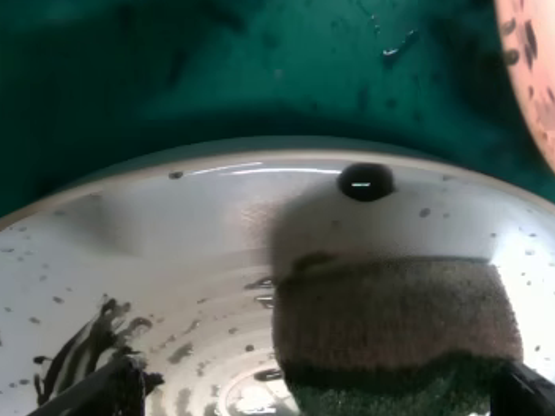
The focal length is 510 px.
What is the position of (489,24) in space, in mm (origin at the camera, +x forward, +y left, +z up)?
(85, -37, 32)

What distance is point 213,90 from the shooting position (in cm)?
9.0

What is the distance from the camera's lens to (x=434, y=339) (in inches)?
3.79

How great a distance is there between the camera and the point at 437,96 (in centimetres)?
9.3

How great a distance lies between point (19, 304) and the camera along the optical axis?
0.365ft

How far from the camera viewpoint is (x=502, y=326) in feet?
0.33

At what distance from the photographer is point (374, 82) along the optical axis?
90mm

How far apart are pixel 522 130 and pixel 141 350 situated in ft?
0.33

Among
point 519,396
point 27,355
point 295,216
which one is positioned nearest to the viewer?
point 519,396

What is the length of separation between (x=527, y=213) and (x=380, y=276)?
0.03 m

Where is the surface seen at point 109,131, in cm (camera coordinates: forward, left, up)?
(9.4, 3.0, 1.4)

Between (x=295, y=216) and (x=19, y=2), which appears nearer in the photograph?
(x=19, y=2)

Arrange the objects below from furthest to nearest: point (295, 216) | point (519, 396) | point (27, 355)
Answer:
point (27, 355), point (295, 216), point (519, 396)

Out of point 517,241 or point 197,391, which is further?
point 197,391

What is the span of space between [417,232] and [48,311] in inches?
3.16

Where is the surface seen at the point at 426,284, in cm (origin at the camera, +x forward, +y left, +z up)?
(10.5, -3.1, -1.6)

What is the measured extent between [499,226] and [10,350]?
0.367 feet

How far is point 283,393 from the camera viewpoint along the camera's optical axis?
14.1cm

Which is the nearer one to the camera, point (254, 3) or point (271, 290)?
point (254, 3)

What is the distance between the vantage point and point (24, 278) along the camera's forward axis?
105mm

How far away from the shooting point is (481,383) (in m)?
0.10

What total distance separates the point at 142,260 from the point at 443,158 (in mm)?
64

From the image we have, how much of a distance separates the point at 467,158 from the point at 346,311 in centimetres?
4.0
